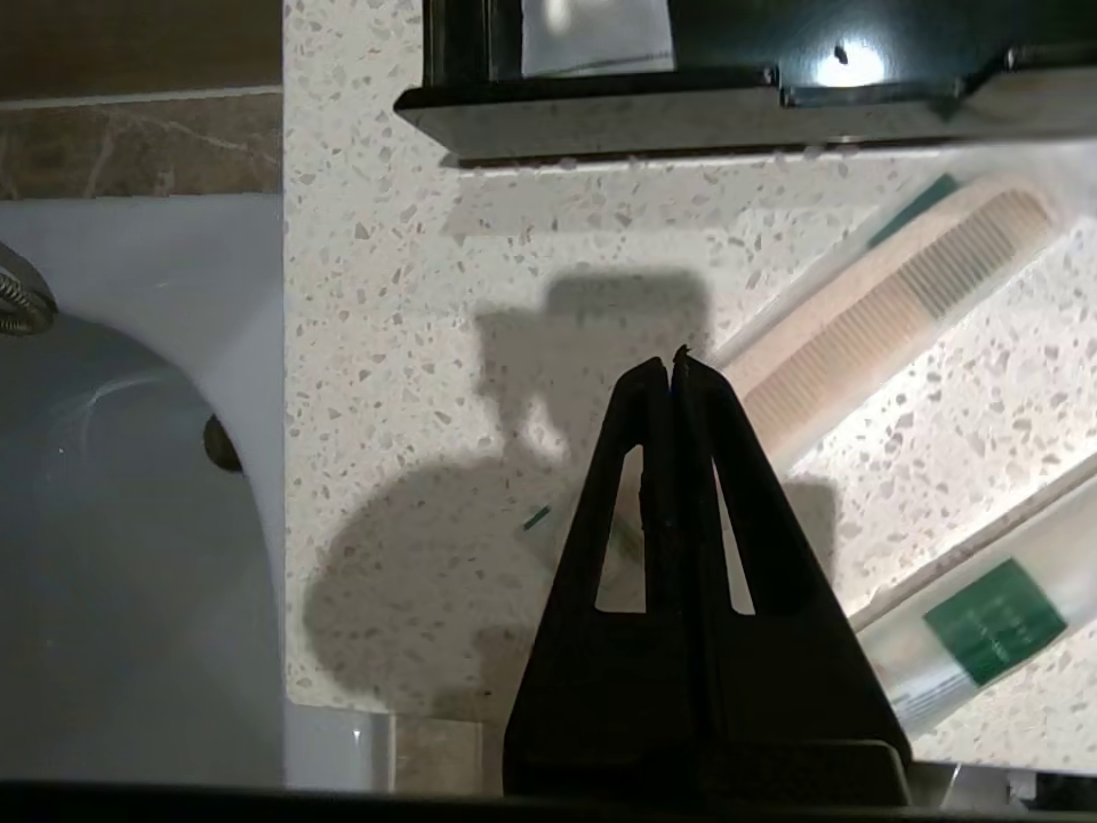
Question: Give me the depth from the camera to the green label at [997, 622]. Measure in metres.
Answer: 0.187

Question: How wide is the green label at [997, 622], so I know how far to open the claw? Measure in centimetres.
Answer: 2.7

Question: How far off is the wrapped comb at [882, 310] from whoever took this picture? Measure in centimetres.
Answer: 19.9

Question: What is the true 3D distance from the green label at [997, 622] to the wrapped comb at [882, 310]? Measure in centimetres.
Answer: 8.5

